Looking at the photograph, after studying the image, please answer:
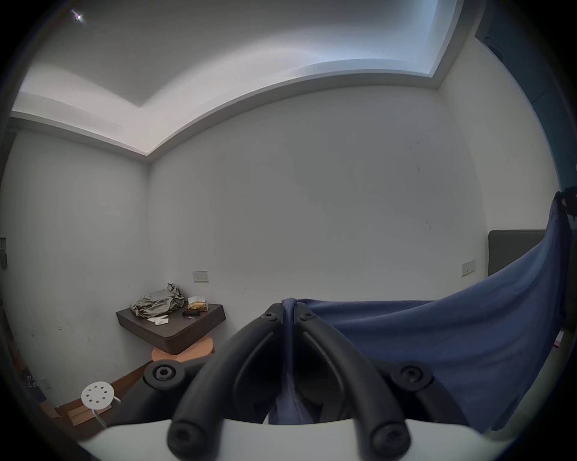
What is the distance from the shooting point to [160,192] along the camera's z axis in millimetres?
1452

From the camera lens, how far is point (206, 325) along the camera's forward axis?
3.339 feet

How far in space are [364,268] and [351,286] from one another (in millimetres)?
147

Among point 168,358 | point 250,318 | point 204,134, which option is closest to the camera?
point 168,358

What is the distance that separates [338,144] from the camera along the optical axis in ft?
3.445

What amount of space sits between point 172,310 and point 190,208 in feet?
2.895

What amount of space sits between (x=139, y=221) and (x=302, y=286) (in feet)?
5.935

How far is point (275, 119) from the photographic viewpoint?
116.0 cm

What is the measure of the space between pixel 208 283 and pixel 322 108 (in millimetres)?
1677

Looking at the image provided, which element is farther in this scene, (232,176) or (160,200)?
(160,200)

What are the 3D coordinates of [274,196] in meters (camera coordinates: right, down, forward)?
(-0.098, -0.242, 1.153)

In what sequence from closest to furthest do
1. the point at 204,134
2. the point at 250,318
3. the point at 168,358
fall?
the point at 168,358, the point at 250,318, the point at 204,134

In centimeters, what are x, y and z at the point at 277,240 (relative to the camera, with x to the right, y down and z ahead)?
(-7.8, 6.1, 114.7)

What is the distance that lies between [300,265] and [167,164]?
5.565 ft

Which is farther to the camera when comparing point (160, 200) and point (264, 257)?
point (160, 200)

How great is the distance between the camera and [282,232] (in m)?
1.139

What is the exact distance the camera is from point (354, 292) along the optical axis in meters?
1.021

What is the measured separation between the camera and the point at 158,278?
145.8cm

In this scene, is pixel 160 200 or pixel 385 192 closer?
pixel 385 192

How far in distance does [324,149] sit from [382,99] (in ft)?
2.346

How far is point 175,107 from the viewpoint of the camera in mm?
1312

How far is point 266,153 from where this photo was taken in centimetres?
117.3

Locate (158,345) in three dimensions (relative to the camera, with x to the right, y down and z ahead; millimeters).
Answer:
(-837, 739, 715)
